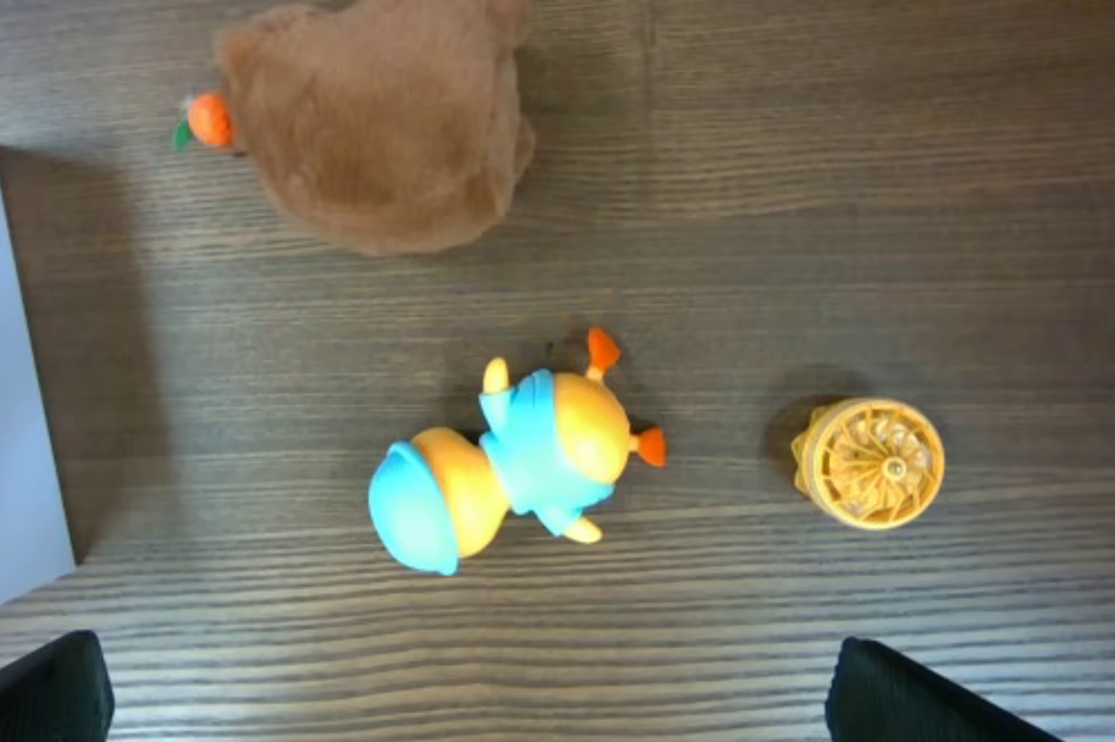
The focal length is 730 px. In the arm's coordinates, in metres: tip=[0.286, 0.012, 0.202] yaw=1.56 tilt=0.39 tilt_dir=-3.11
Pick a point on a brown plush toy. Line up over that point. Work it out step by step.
Brown plush toy: pixel (369, 109)
Going straight down, the gripper lands at: (484, 477)
Error right in the picture ≈ -0.034 m
Error up in the picture ≈ 0.117 m
Picture right, in the arm's axes = (cos(yaw), sin(yaw)) = (cos(1.56), sin(1.56)) = (0.011, 1.000)
Picture up, in the arm's axes = (-sin(yaw), cos(yaw)) = (-1.000, 0.011)
Move = error right × picture right + error up × picture up = -0.034 × (0.011, 1.000) + 0.117 × (-1.000, 0.011) = (-0.117, -0.033) m
New position = tip + move = (0.286, 0.012) + (-0.117, -0.033) = (0.169, -0.021) m
Length of the move = √((-0.117)² + (-0.033)²) = 0.122 m
Already lined up (within 0.02 m)? 0.122 ≥ 0.02, so no
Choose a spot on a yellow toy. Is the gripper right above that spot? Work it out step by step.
Yellow toy: pixel (868, 450)
Going straight down, the gripper lands at: (484, 477)
Error right in the picture ≈ 0.147 m
Error up in the picture ≈ 0.010 m
Picture right, in the arm's axes = (cos(yaw), sin(yaw)) = (cos(1.56), sin(1.56)) = (0.011, 1.000)
Picture up, in the arm's axes = (-sin(yaw), cos(yaw)) = (-1.000, 0.011)
Move = error right × picture right + error up × picture up = 0.147 × (0.011, 1.000) + 0.010 × (-1.000, 0.011) = (-0.008, 0.147) m
New position = tip + move = (0.286, 0.012) + (-0.008, 0.147) = (0.278, 0.159) m
Length of the move = √((-0.008)² + 0.147²) = 0.147 m
Lined up (within 0.02 m)? 0.147 ≥ 0.02, so no
